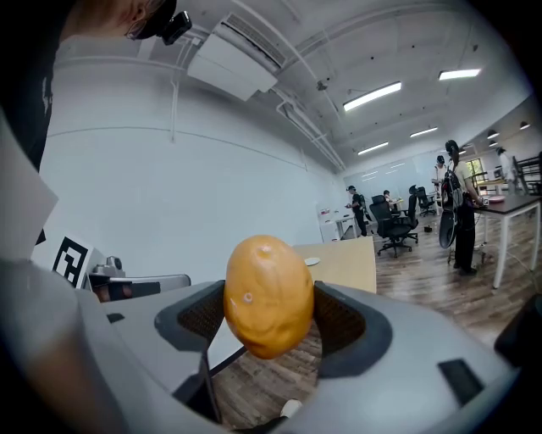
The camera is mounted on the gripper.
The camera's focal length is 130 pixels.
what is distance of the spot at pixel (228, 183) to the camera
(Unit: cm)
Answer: 115.4
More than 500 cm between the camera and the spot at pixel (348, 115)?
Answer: no
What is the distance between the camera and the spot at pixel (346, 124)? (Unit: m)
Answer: 3.085
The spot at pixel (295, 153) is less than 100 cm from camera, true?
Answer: no
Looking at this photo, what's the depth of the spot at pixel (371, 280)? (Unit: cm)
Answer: 49.9
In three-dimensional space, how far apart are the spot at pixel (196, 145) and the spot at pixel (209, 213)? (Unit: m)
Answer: 0.635
